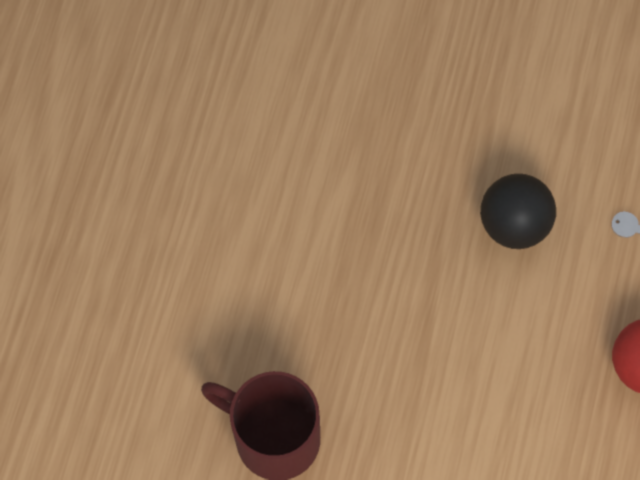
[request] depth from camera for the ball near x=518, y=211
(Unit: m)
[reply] 1.58 metres.
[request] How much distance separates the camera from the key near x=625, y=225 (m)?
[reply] 1.64 metres.
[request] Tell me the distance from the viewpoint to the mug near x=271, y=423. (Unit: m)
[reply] 1.58 metres.
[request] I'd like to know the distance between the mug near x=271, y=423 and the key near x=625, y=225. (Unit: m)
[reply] 0.39 metres.
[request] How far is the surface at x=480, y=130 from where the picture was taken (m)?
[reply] 1.68 metres.
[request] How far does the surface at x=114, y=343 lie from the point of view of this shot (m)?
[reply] 1.61 metres.
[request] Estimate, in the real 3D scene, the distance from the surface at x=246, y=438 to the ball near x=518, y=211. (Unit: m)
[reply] 0.32 metres.
